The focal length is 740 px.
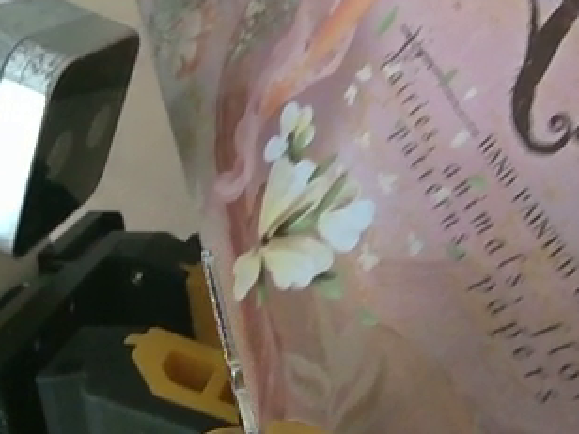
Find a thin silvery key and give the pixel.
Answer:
(228, 352)

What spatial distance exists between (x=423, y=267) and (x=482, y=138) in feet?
0.063

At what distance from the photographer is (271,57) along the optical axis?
142 mm

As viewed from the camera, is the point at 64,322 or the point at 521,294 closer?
the point at 521,294

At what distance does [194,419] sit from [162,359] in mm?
18

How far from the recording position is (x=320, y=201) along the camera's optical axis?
12.0cm

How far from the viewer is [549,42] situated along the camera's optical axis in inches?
3.76

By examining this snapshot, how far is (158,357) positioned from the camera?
147mm

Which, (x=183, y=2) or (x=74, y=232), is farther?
(x=74, y=232)

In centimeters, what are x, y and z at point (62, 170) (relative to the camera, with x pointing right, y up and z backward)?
(-4.3, 0.9, -13.9)

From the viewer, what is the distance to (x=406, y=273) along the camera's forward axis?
104 mm

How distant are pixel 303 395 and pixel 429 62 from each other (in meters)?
0.054

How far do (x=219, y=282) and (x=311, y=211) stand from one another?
27mm

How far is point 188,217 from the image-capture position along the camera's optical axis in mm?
315

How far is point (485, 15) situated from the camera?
10.4 cm

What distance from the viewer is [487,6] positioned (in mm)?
105

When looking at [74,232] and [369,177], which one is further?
[74,232]

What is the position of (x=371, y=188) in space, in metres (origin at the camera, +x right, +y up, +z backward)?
(0.012, 0.004, -0.112)
